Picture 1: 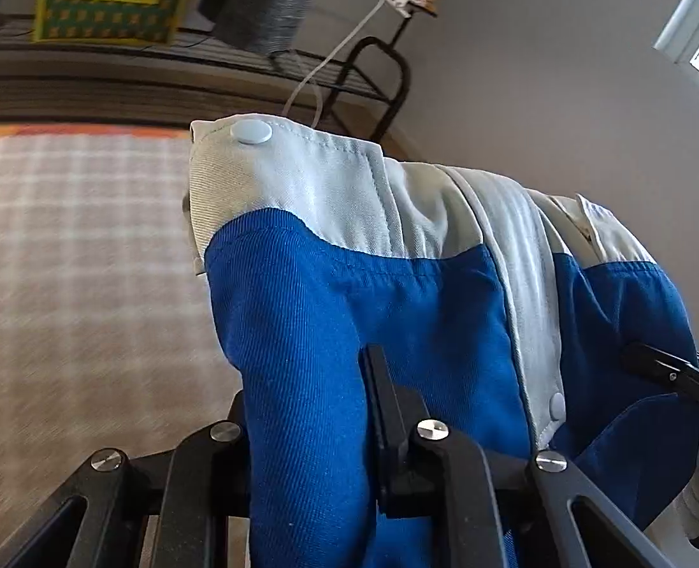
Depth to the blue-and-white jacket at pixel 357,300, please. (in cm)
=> It's 12.9 centimeters away.
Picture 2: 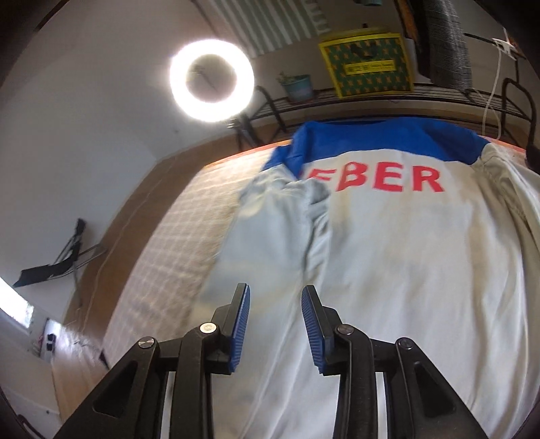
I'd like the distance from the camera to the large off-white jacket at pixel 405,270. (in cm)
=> The camera is 18.4 centimeters from the large off-white jacket at pixel 405,270.
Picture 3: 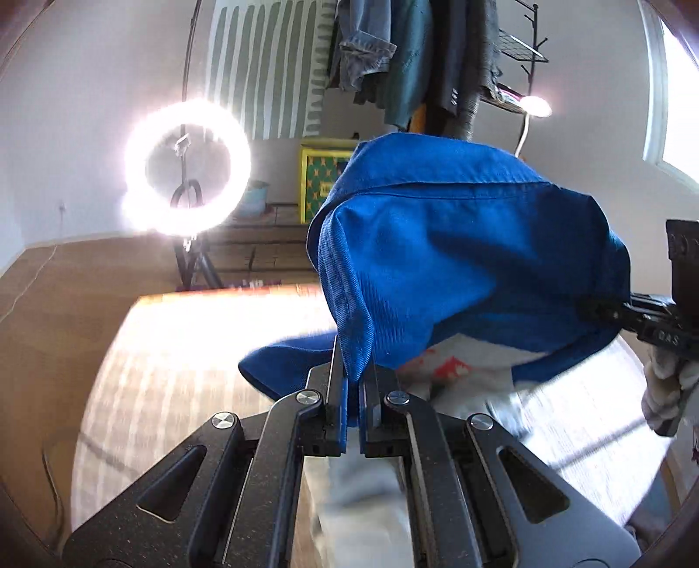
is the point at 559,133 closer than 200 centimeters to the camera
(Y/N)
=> Y.
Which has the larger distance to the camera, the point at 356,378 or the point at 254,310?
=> The point at 254,310 lies farther out.
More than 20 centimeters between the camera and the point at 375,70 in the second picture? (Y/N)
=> Y.
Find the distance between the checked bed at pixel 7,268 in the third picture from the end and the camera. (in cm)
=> Approximately 21.7 centimeters.
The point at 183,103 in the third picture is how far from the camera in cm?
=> 35.6 centimeters, roughly.
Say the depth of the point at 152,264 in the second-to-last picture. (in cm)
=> Depth: 44.0 centimeters.
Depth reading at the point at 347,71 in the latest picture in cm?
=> It's 64.3 centimeters away.
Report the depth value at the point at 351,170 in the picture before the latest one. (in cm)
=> The depth is 29.6 centimeters.
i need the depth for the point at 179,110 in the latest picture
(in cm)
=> 36.0 centimeters.
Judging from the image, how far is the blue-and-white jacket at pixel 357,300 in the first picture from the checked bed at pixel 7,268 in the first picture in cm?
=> The distance is about 27.8 centimeters.
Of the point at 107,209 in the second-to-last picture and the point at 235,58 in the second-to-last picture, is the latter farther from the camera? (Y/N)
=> N.
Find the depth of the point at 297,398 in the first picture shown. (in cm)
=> It's about 7.5 centimeters away.
